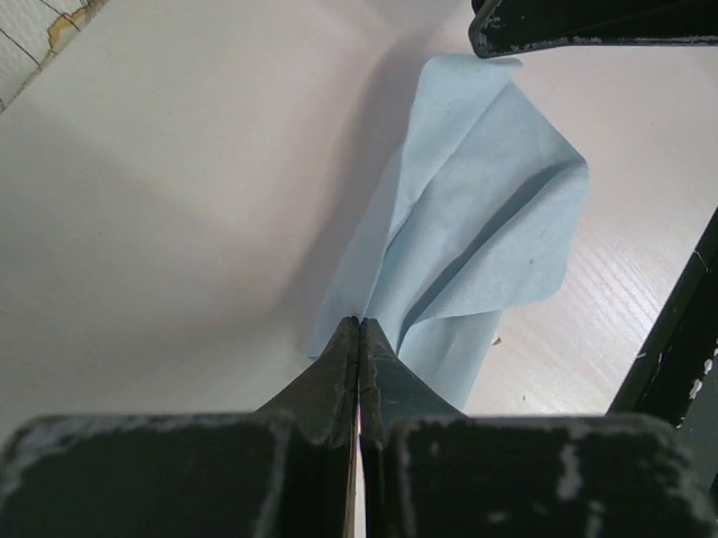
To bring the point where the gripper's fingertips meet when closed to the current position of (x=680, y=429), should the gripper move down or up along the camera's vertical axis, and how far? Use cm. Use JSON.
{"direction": "down", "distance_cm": 5.9}

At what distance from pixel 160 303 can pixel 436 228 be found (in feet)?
0.32

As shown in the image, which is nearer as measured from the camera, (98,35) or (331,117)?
(98,35)

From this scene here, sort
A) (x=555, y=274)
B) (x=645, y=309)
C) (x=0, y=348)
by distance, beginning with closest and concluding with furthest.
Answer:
(x=0, y=348)
(x=555, y=274)
(x=645, y=309)

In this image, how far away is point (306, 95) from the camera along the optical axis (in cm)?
16.4

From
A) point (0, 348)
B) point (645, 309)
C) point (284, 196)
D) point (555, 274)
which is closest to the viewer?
point (0, 348)

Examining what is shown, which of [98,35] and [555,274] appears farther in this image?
[555,274]

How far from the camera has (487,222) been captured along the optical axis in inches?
7.35

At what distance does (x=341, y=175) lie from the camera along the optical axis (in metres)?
0.17

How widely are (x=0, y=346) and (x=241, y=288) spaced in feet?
0.22

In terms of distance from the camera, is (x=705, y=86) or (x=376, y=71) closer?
(x=376, y=71)

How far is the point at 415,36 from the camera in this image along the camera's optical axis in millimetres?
180

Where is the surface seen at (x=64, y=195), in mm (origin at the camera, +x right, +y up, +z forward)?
(-83, 21, 137)

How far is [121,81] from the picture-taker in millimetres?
143

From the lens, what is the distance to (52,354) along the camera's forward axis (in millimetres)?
135

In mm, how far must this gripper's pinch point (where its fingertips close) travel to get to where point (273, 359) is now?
31

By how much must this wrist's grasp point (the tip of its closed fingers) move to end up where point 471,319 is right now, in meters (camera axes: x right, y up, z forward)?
(0.042, -0.001, 0.032)

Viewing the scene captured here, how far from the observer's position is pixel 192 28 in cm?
15.1

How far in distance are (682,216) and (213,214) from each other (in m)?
0.22

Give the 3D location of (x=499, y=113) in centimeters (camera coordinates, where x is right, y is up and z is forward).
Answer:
(5.5, 6.1, 19.0)

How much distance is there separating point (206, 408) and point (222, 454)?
0.420 feet

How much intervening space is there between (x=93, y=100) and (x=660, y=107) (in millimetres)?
240

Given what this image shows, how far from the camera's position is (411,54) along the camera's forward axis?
0.18 m

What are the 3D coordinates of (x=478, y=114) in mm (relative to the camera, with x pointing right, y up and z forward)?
(46, 59, 185)

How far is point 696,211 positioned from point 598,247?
0.229 feet

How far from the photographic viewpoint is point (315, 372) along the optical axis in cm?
9.9

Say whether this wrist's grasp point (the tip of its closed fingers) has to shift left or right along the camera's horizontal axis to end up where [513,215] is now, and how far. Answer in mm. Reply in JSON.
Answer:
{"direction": "right", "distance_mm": 61}
